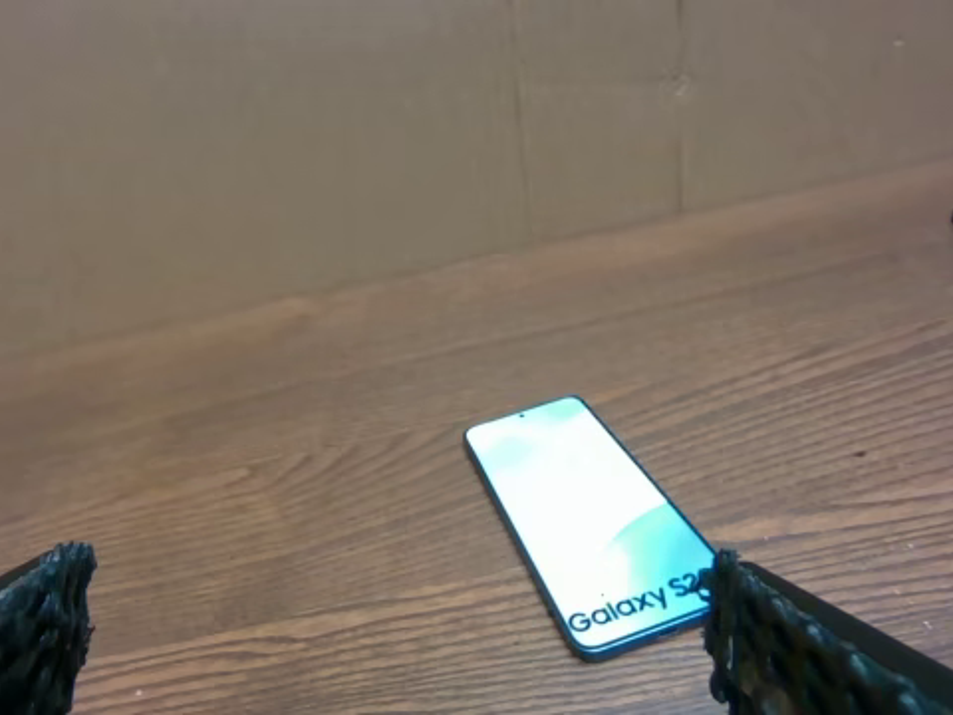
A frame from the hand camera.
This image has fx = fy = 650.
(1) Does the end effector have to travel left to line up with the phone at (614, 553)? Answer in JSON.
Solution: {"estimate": false}
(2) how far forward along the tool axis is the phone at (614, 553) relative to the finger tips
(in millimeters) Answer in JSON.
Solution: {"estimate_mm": 148}
